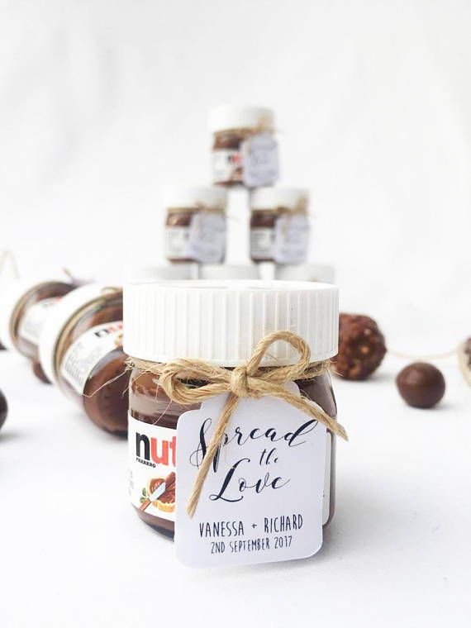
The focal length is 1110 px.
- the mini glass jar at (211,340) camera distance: 223 mm
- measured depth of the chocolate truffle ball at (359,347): 418 mm
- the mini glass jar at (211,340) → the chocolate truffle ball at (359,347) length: 202 mm
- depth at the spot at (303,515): 228 mm
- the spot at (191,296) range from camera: 226 mm
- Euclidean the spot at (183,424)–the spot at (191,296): 26 mm
